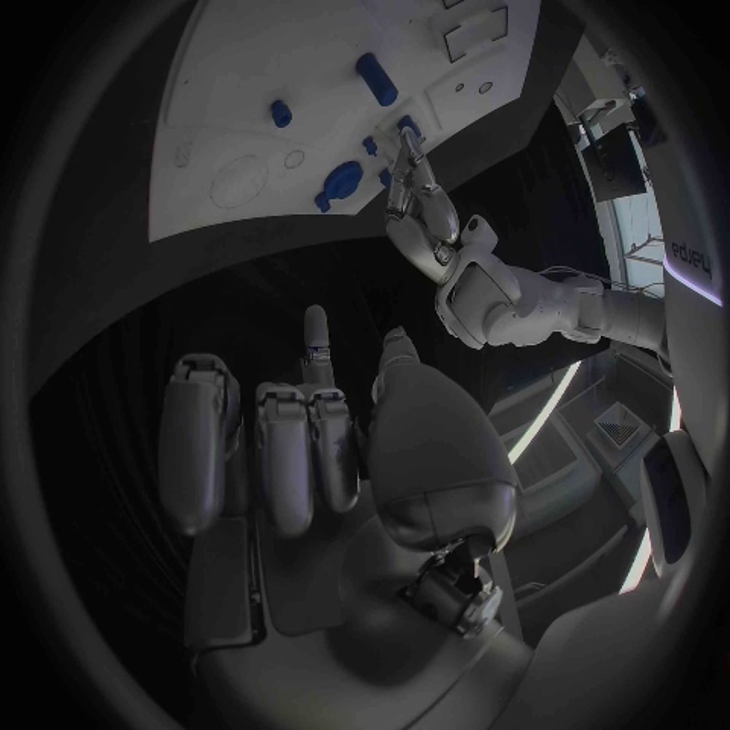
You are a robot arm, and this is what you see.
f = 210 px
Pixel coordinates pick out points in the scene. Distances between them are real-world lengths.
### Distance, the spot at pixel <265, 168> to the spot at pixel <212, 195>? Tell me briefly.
Approximately 2.3 in.

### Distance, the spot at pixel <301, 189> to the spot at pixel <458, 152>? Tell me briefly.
Approximately 14.5 in.

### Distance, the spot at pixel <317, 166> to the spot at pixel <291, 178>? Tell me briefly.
Approximately 1.4 in.

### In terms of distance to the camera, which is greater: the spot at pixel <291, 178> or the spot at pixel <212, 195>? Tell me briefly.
The spot at pixel <291, 178>, by depth.

